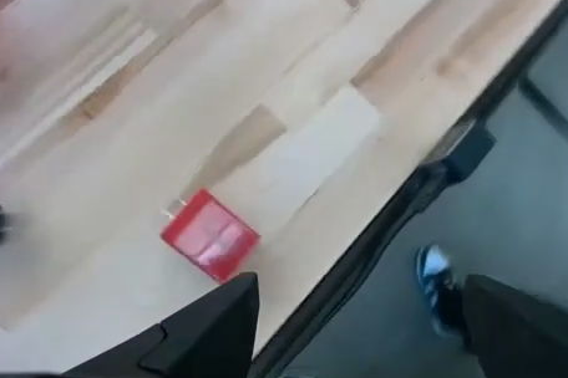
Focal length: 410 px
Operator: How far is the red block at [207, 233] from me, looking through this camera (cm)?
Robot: I'd estimate 28.4cm.
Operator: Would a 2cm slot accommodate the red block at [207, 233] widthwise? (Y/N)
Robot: N
